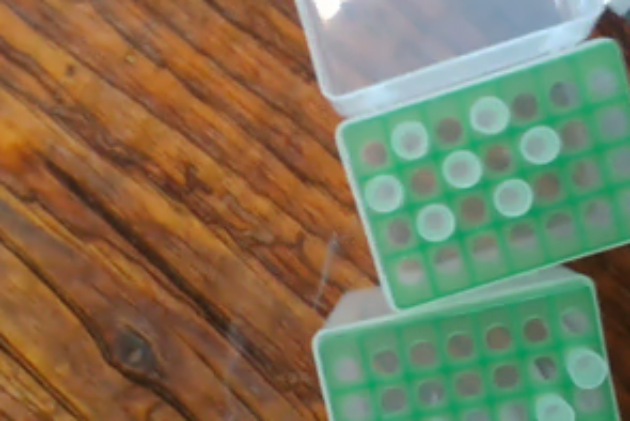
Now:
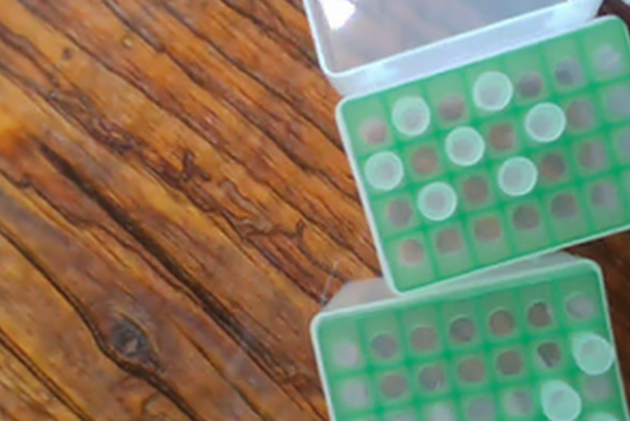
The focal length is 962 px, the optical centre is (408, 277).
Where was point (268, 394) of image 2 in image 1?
[270, 402]
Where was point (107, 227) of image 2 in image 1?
[112, 240]
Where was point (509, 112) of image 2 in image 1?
[505, 135]
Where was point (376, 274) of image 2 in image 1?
[375, 284]
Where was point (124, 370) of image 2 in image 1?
[130, 380]
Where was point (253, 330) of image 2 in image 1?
[254, 339]
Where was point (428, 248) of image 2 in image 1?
[426, 267]
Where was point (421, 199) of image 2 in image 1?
[420, 220]
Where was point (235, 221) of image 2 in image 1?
[236, 232]
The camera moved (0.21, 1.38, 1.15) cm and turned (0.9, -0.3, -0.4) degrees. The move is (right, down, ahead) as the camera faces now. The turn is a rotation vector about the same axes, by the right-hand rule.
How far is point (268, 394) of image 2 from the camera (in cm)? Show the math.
Same point in image 1: (270, 402)
Lens distortion: small
Corrected for the turn = (270, 402) rotated by (-0.9, 0.3, 0.4) degrees = (274, 416)
Shift in y = 416 - 394 = 22 px
Pixels from centre = 416 - 277 = 139 px
Depth = (focal length * move down - pixels from centre * move ahead) / shift = (962 * 1.38 - 139 * 1.15) / 22 = (1327.56 - 159.85) / 22 = 1167.71 / 22 = 53.1 cm
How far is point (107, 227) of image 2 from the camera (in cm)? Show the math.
Same point in image 1: (112, 240)
Lens distortion: small
Corrected for the turn = (112, 240) rotated by (-0.9, 0.3, 0.4) degrees = (118, 253)
Shift in y = 253 - 227 = 26 px
Pixels from centre = 253 - 277 = -24 px
Depth = (focal length * move down - pixels from centre * move ahead) / shift = (962 * 1.38 - (-24) * 1.15) / 26 = (1327.56 - (-27.6)) / 26 = 1355.16 / 26 = 52.1 cm
